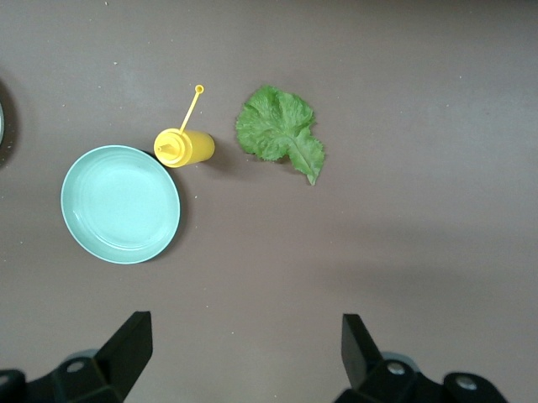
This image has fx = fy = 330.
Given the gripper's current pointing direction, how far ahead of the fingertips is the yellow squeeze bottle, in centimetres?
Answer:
about 23.5 centimetres
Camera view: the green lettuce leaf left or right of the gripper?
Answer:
right
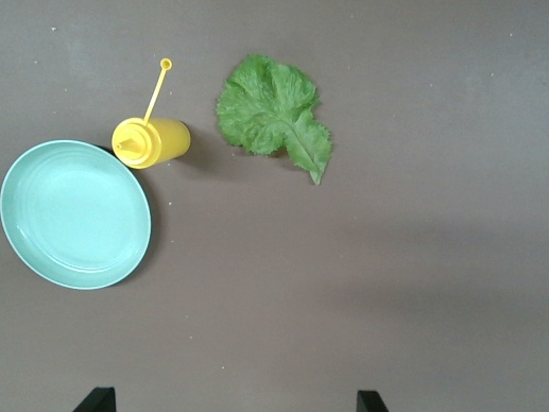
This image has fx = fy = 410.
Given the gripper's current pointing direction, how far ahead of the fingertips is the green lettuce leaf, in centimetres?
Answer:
about 36.3 centimetres
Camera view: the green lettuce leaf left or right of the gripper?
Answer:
right
